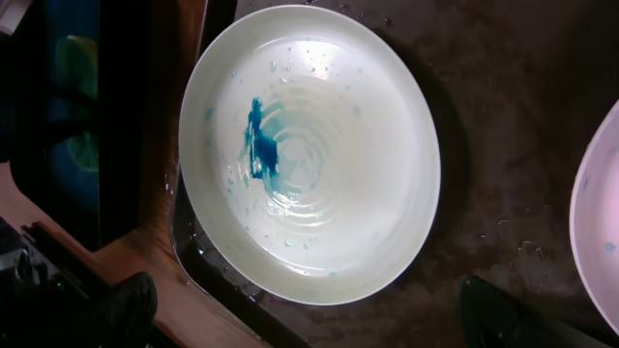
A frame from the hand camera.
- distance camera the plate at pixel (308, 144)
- Its depth is about 20.5 cm.
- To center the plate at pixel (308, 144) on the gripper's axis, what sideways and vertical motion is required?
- Needs 0.0 cm to the right and 0.3 cm up to point at the plate at pixel (308, 144).
